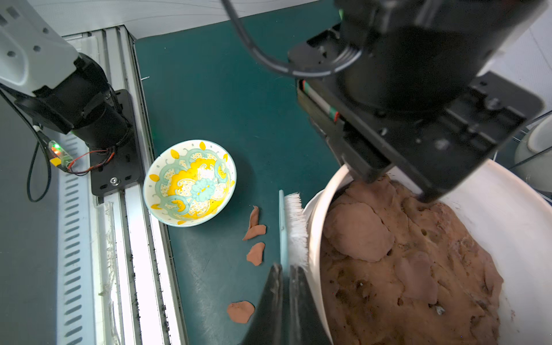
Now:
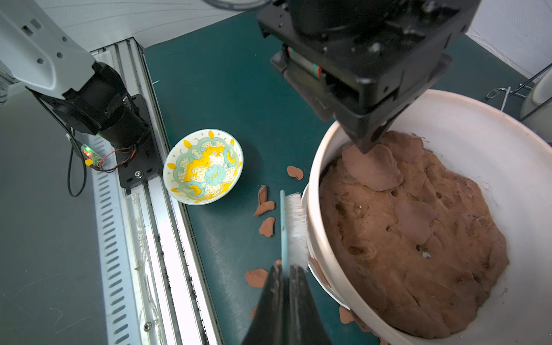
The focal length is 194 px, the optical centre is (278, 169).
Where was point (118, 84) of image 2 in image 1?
[101, 82]
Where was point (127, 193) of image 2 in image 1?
[98, 202]
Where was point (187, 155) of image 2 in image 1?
[173, 166]
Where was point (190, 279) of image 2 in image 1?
[163, 307]
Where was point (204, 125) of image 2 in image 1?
[195, 133]
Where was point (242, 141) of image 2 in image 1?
[235, 155]
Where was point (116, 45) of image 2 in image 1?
[103, 31]
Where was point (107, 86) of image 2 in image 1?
[89, 85]
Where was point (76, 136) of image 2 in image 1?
[44, 130]
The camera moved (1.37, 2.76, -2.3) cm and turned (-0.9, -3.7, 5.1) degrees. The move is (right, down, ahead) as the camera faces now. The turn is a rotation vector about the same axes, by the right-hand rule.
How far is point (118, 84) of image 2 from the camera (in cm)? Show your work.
Match in image 1: (101, 82)
Lens distortion: small, but non-square pixels can throw off triangulation
Depth ≈ 29.3 cm
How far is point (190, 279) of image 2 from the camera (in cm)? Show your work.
Match in image 1: (163, 307)
Lens distortion: small, but non-square pixels can throw off triangulation
Depth ≈ 30.0 cm
